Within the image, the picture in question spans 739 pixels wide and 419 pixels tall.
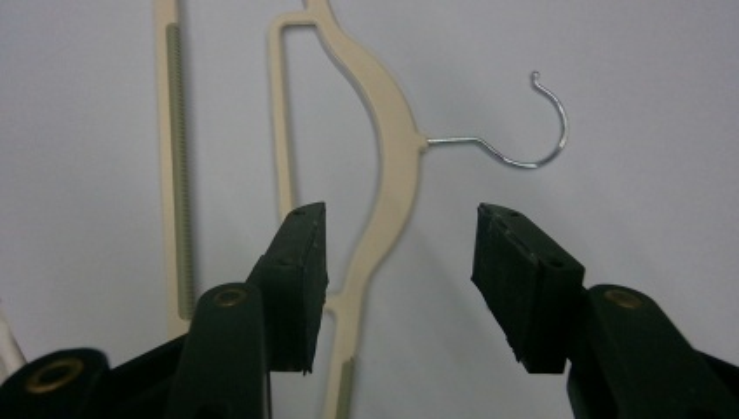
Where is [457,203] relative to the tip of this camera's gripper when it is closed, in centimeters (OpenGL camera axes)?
(3.6, 0.9, -8.1)

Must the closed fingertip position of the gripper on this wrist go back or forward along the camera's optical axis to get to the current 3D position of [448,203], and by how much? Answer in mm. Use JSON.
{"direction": "forward", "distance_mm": 80}

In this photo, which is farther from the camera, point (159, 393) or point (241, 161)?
point (241, 161)

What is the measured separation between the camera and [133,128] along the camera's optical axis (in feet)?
0.630

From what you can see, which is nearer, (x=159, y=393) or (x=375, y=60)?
(x=159, y=393)

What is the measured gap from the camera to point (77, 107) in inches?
7.57

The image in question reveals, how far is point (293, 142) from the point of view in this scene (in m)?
0.194

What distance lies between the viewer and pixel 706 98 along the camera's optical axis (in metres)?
0.206

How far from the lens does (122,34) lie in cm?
19.9

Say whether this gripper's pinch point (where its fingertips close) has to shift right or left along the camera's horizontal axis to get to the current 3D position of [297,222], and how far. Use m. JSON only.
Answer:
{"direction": "left", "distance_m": 0.026}

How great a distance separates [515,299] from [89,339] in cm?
19.4

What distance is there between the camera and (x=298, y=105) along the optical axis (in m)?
0.197

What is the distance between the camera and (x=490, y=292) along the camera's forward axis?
9.4 cm

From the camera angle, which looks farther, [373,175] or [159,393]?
[373,175]

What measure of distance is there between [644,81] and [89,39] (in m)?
0.298

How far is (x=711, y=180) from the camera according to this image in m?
0.199

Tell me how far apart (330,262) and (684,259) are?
0.181m

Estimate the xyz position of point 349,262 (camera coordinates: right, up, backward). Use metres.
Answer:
(-0.010, -0.026, -0.187)

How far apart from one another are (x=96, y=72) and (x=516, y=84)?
22.1cm

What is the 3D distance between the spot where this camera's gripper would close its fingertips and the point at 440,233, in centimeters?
8.3

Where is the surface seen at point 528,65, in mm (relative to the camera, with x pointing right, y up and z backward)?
(87, 78, -205)

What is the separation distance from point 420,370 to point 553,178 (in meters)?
0.118

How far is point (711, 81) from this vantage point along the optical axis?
0.680ft

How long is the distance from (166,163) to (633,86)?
251 millimetres

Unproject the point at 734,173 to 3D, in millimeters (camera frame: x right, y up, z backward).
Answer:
(194, 19, -200)
